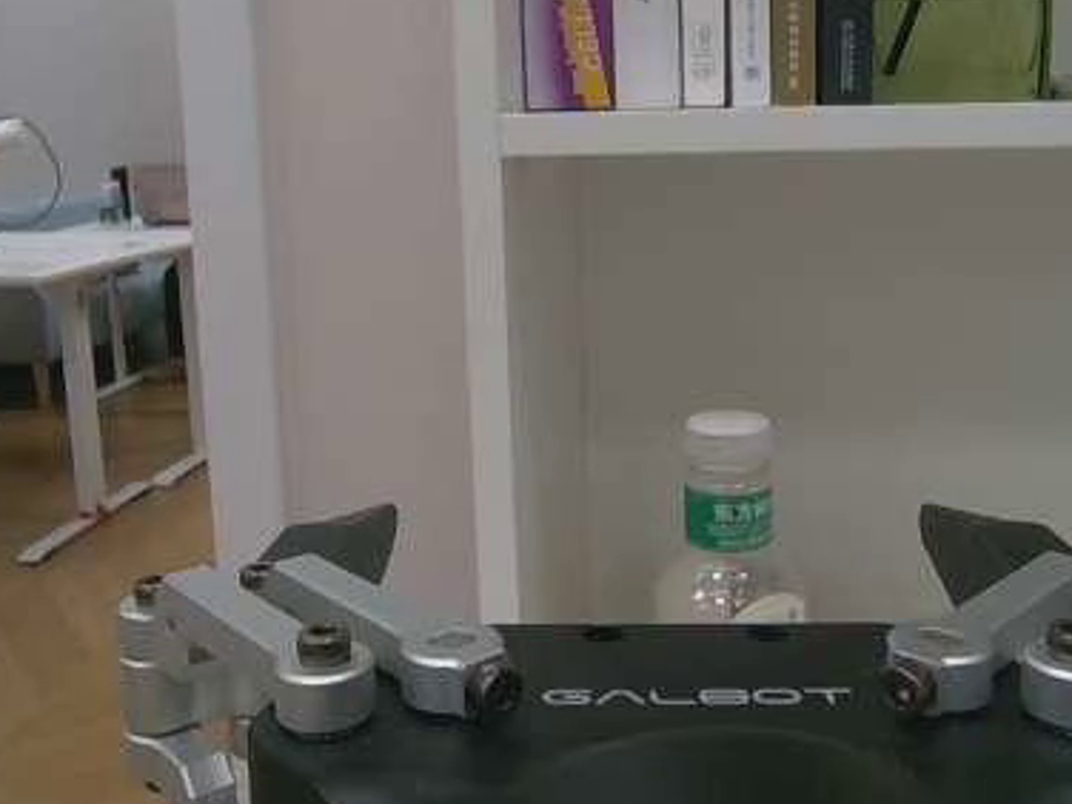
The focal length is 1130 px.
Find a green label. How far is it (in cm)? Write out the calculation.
Position in the image: (722, 523)
Edges: (685, 520), (771, 520)
Span in the image = 771 - 685 = 86 px
Real span: about 3.9 cm
Distance = focal length * real span / span in the image = 1130 * 3.9 / 86 = 51.2 cm
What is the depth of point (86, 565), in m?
2.781
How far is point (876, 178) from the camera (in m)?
0.690
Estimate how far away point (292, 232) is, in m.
0.746
